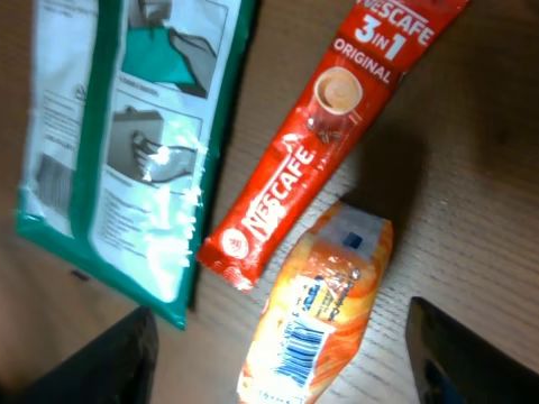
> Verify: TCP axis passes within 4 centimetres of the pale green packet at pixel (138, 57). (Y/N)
N.
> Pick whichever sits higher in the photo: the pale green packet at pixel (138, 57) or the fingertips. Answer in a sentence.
In the photo, the pale green packet at pixel (138, 57) appears higher than the fingertips.
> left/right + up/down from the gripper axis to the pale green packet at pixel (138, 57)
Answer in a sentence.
Move the gripper 6.2 centimetres left and 6.2 centimetres up.
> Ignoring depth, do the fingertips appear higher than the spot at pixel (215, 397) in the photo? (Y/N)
Y.
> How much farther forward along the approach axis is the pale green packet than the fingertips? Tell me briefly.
10.6 centimetres ahead.
